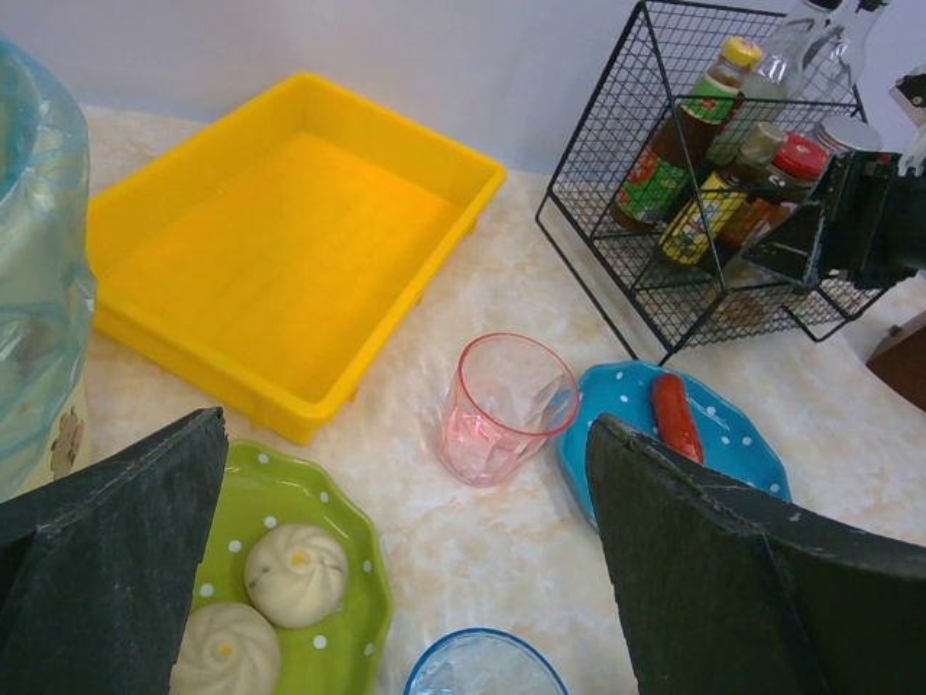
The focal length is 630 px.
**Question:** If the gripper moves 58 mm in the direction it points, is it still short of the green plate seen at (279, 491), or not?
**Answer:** Yep

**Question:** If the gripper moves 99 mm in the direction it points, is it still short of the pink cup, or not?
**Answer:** Yep

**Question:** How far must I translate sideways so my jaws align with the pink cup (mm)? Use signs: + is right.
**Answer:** +84

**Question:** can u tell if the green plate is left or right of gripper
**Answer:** left

